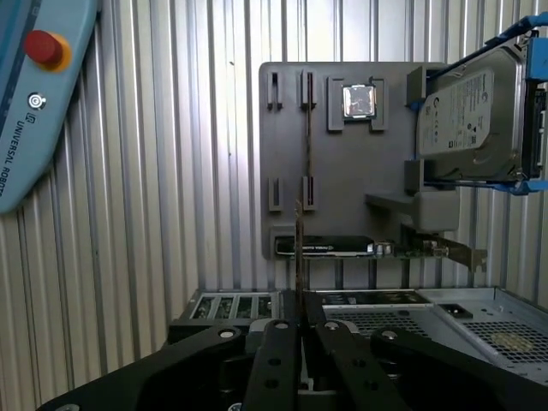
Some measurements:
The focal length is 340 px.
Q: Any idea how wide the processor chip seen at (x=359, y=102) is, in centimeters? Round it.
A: About 3 cm
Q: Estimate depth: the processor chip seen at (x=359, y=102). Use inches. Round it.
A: About 14 in
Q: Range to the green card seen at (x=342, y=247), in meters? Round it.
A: About 0.31 m
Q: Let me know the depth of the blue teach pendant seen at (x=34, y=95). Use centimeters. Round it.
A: About 33 cm
